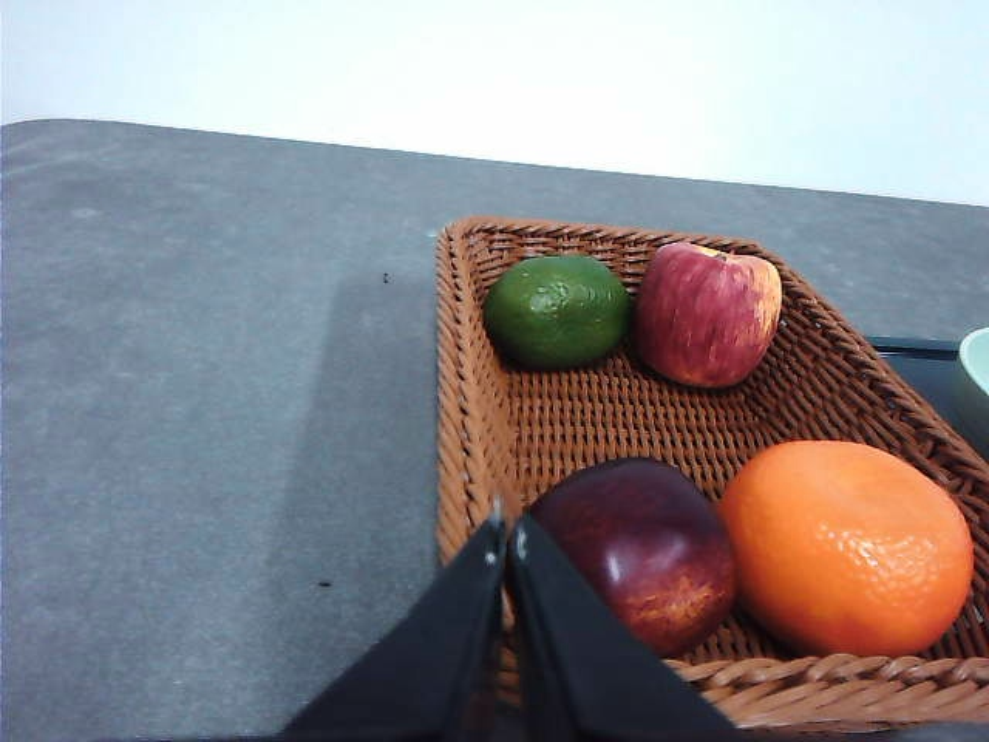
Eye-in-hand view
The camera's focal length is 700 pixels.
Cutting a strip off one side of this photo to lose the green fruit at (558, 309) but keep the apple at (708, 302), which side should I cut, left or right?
left
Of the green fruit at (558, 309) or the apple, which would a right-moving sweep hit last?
the apple
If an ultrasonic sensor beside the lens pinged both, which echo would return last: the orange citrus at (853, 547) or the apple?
the apple
